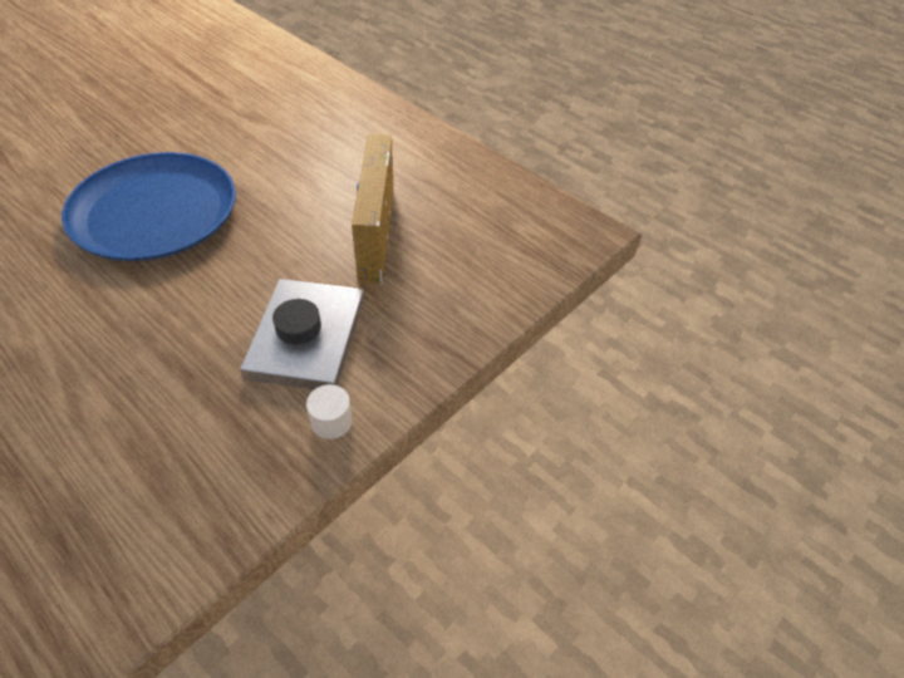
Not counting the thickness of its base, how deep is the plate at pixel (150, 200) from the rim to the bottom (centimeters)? 1.2
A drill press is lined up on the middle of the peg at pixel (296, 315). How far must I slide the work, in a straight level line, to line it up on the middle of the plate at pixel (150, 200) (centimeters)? 20.0
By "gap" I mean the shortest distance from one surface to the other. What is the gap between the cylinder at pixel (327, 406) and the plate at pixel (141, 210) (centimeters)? 19.0
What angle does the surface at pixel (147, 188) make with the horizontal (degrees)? 0
